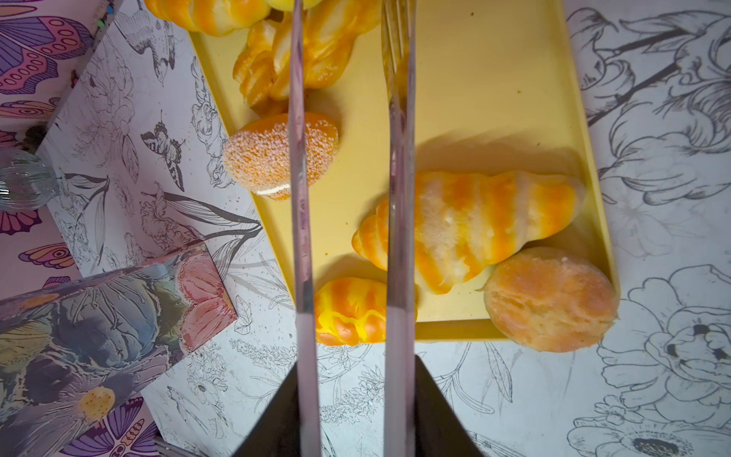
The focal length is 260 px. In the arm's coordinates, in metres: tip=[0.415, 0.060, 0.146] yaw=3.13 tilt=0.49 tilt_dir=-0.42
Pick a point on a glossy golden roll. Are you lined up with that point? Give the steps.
Glossy golden roll: at (478, 214)
Where the gripper would land: (418, 273)
Error right in the image ≈ 0.032 m
Error up in the image ≈ 0.039 m
Image right, in the arm's axes = (cos(yaw), sin(yaw)) = (cos(3.13), sin(3.13)) = (-1.000, 0.012)
Image up, in the arm's axes = (-sin(yaw), cos(yaw)) = (-0.012, -1.000)
Move = error right × image right + error up × image up = 0.032 × (-1.000, 0.012) + 0.039 × (-0.012, -1.000) = (-0.032, -0.039) m
New position = tip + move = (0.415, 0.060) + (-0.032, -0.039) = (0.383, 0.021) m
Distance to move = √((-0.032)² + (-0.039)²) = 0.050 m
Lined up (within 0.02 m)? 0.050 ≥ 0.02, so no
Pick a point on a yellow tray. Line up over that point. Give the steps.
Yellow tray: at (501, 118)
Where the gripper would land: (418, 273)
Error right in the image ≈ 0.037 m
Error up in the image ≈ 0.091 m
Image right, in the arm's axes = (cos(yaw), sin(yaw)) = (cos(3.13), sin(3.13)) = (-1.000, 0.012)
Image up, in the arm's axes = (-sin(yaw), cos(yaw)) = (-0.012, -1.000)
Move = error right × image right + error up × image up = 0.037 × (-1.000, 0.012) + 0.091 × (-0.012, -1.000) = (-0.038, -0.091) m
New position = tip + move = (0.415, 0.060) + (-0.038, -0.091) = (0.377, -0.031) m
Distance to move = √((-0.038)² + (-0.091)²) = 0.099 m
Already lined up (within 0.02 m)? 0.099 ≥ 0.02, so no
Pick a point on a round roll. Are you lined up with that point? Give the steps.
Round roll: at (552, 302)
Where the gripper would land: (418, 273)
Error right in the image ≈ 0.076 m
Error up in the image ≈ -0.005 m
Image right, in the arm's axes = (cos(yaw), sin(yaw)) = (cos(3.13), sin(3.13)) = (-1.000, 0.012)
Image up, in the arm's axes = (-sin(yaw), cos(yaw)) = (-0.012, -1.000)
Move = error right × image right + error up × image up = 0.076 × (-1.000, 0.012) + (-0.005) × (-0.012, -1.000) = (-0.076, 0.006) m
New position = tip + move = (0.415, 0.060) + (-0.076, 0.006) = (0.339, 0.066) m
Distance to move = √((-0.076)² + 0.006²) = 0.076 m
Lined up (within 0.02 m)? 0.076 ≥ 0.02, so no
